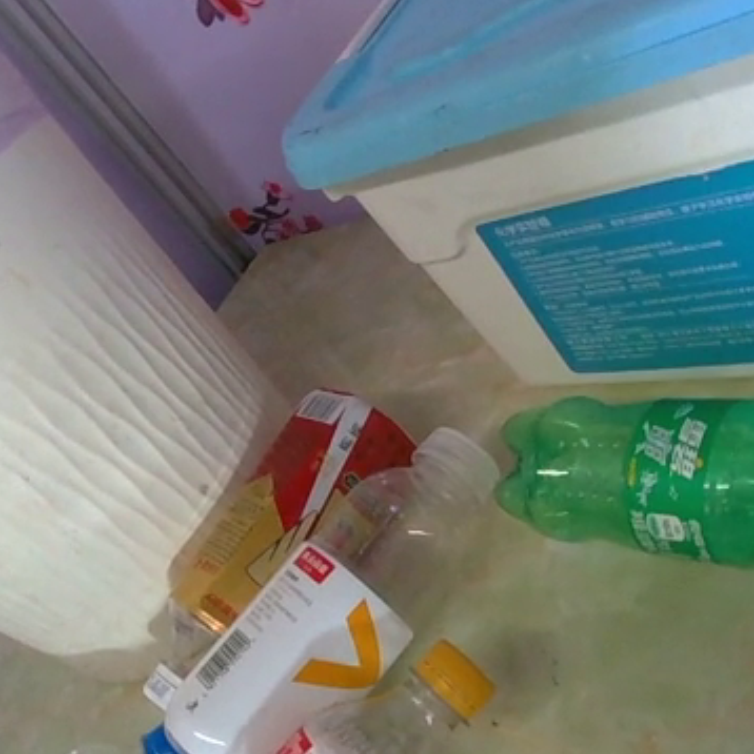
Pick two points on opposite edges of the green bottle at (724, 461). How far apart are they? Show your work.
Physical size ≈ 5.8 cm
Opposite edges: (720, 562), (727, 400)
Size in the image = √((727 - 720)² + (562 - 400)²) = 162 px
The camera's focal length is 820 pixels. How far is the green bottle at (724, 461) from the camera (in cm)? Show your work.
Distance = focal length · physical size / size in the image = 820 · 5.8 / 162 = 29.4 cm
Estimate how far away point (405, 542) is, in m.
0.391
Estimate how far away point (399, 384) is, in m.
0.528
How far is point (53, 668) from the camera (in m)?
0.561
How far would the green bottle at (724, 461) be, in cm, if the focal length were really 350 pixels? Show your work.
Distance = focal length · physical size / size in the image = 350 · 5.8 / 162 = 12.5 cm
